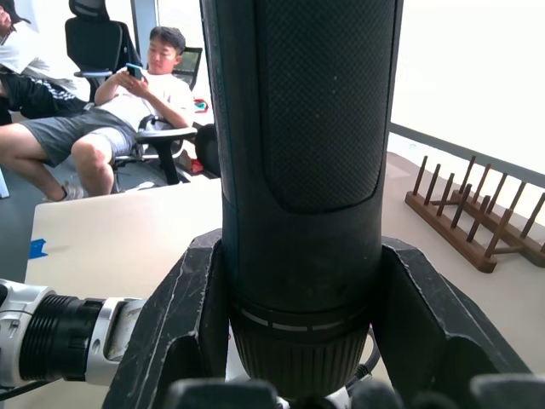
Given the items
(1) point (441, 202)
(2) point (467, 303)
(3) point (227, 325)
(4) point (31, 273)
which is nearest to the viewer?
(2) point (467, 303)

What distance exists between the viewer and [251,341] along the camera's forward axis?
83mm

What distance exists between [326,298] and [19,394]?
30.7cm

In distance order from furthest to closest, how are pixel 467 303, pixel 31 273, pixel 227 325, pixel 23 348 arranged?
pixel 31 273
pixel 23 348
pixel 227 325
pixel 467 303

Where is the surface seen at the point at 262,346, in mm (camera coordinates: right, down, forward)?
(-2, 35, 81)

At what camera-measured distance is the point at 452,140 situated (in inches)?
33.37

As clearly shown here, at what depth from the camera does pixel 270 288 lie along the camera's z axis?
72mm

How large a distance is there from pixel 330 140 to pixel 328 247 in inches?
0.85

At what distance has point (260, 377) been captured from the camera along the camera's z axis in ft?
0.293

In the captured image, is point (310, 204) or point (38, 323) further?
point (38, 323)

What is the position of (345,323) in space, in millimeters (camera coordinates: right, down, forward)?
(17, 28, 76)

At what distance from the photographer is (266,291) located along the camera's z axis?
7.3 cm

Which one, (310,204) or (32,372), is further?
(32,372)

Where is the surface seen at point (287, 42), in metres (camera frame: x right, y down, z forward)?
(0.002, -0.026, 0.054)

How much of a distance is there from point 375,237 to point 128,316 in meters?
0.238

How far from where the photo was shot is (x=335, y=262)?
0.069m

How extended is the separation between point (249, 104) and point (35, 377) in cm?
27.1

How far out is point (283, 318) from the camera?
7.4 cm

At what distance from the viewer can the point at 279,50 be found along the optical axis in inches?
2.14

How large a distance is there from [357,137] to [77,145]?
1530mm

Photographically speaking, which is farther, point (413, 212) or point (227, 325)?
point (413, 212)

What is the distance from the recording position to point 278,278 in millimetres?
71

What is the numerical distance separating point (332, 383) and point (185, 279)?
4.9 centimetres
